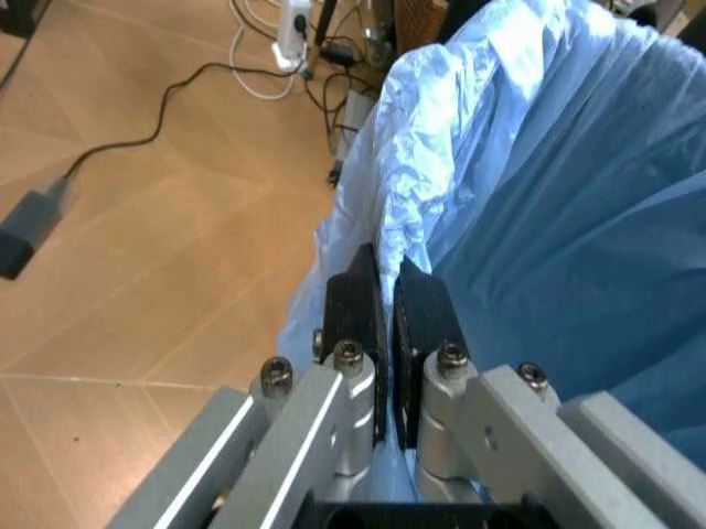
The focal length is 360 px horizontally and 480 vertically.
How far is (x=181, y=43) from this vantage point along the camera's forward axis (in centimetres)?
98.6

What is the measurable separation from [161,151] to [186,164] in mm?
60

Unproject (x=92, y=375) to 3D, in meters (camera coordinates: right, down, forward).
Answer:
(-0.424, 0.133, 0.575)

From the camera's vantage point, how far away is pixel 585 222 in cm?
18.0

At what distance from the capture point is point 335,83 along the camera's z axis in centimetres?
113.4

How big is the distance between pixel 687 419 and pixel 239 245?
2.365ft

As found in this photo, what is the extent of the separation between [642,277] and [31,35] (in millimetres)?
1191

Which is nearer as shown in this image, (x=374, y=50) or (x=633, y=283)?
(x=633, y=283)

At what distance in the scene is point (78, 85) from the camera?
0.813 meters

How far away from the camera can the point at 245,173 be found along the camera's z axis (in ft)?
2.812

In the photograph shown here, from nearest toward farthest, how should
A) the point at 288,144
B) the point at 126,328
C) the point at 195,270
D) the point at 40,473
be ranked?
the point at 40,473 → the point at 126,328 → the point at 195,270 → the point at 288,144

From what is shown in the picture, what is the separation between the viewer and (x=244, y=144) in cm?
89.6

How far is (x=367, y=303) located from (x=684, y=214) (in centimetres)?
16.6

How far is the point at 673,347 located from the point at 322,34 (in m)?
1.022

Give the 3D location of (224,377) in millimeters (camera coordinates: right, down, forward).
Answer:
(-230, 149, 640)

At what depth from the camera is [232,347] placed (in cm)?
66.7

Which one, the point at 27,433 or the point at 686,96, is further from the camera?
the point at 27,433

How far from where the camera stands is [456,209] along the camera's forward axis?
6.38 inches

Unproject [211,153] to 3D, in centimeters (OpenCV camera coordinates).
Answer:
(-33.8, -20.3, 85.1)

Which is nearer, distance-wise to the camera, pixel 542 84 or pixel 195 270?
pixel 542 84

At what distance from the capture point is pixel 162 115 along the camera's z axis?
33.63 inches

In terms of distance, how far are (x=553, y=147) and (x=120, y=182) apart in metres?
0.824

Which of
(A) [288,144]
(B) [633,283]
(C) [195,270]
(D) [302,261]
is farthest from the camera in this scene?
(A) [288,144]
